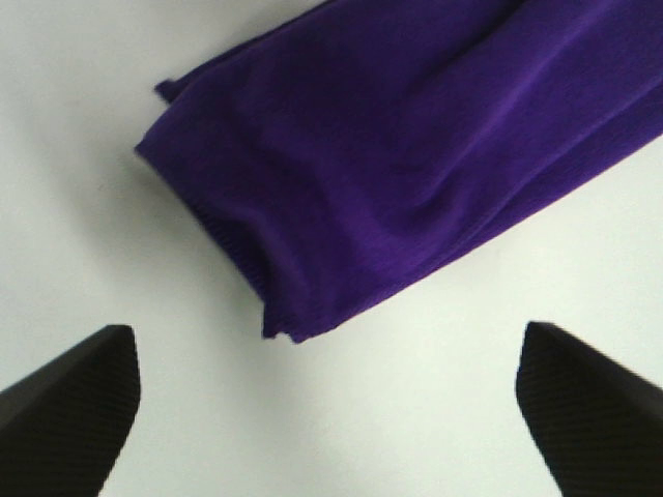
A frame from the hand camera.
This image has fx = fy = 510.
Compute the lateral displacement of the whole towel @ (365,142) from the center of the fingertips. 14 mm right
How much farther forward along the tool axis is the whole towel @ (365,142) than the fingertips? about 81 mm
